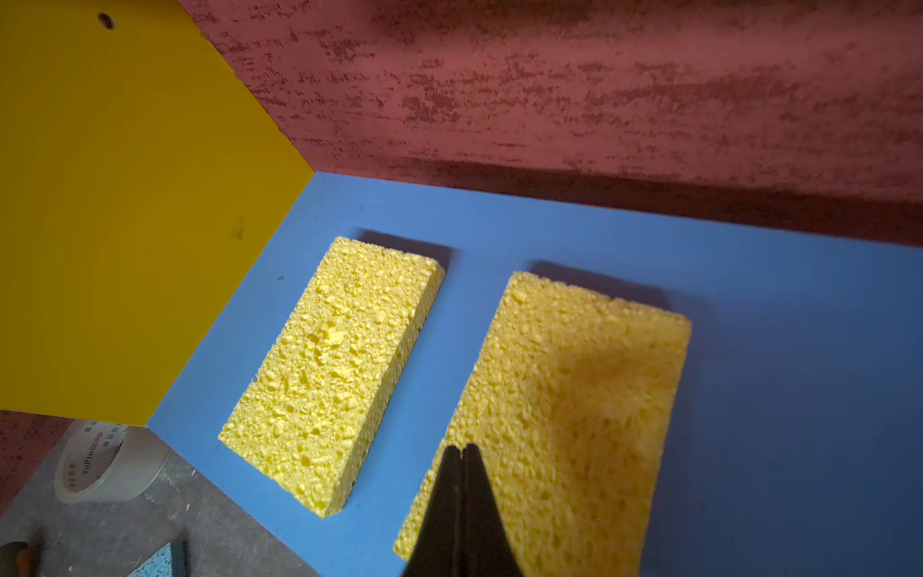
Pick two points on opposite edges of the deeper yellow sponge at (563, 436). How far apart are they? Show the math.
Actual size: about 7.5 cm
Edge pixels: (455, 413), (660, 457)
Size in the image = sqrt((660 - 455)^2 + (457 - 413)^2) = 210 px
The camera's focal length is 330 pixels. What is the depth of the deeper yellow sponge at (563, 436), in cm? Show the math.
Distance from the camera = focal length * actual size / size in the image = 330 * 7.5 / 210 = 11.8 cm
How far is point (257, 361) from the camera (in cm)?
20.0
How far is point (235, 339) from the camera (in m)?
0.212
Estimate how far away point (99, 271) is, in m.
0.170
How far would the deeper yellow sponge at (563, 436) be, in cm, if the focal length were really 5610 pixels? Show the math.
Distance from the camera = focal length * actual size / size in the image = 5610 * 7.5 / 210 = 200.4 cm
